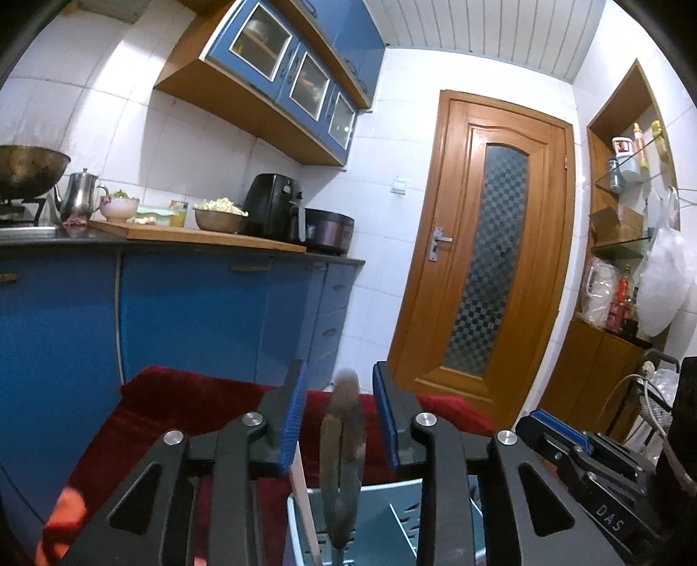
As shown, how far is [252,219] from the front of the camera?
101.2 centimetres

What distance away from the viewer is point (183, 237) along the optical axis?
441 millimetres

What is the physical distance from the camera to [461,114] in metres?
1.18

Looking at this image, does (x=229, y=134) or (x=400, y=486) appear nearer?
(x=400, y=486)

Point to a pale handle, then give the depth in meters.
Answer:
(303,501), 0.104 meters

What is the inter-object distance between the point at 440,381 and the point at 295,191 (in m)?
1.22

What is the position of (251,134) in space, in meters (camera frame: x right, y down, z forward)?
(-0.444, -0.801, 1.085)

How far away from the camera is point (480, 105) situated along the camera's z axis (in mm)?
1120

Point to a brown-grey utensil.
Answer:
(344, 457)

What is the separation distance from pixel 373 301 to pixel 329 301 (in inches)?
12.88

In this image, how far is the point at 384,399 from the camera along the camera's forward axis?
91 millimetres

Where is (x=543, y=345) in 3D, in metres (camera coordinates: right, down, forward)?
(1.081, 0.256, 1.135)

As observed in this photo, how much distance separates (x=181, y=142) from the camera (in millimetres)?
775

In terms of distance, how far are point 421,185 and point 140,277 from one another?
135.0 centimetres

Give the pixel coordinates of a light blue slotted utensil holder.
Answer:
[404, 523]

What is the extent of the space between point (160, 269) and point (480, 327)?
1.39 metres

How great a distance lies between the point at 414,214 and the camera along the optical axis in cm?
135.3

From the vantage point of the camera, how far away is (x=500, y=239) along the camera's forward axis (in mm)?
1205

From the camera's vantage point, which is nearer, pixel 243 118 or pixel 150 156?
pixel 150 156

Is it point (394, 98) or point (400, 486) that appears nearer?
point (400, 486)
